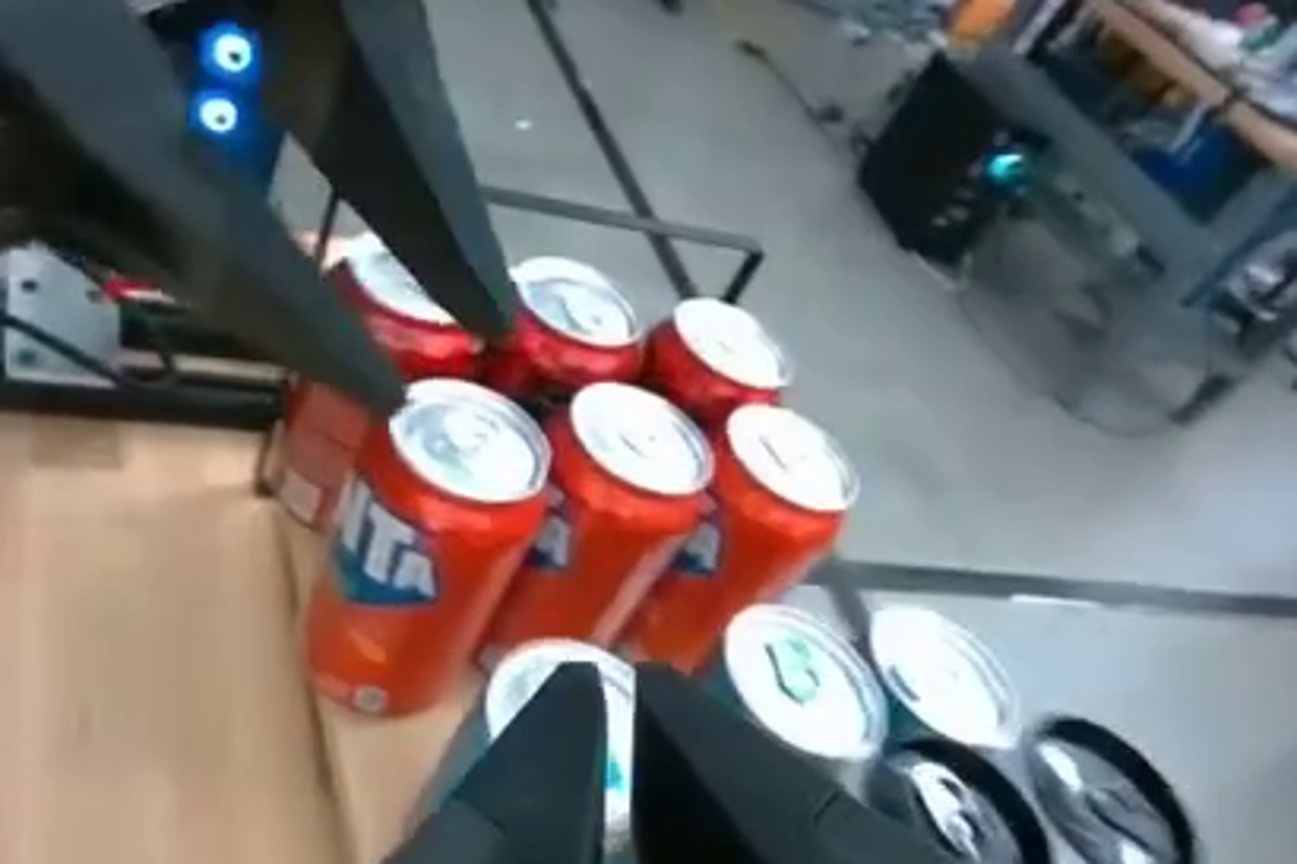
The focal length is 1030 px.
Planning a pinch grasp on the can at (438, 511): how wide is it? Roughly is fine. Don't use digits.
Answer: Six centimetres.
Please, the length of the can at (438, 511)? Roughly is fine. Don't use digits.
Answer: Twelve centimetres.
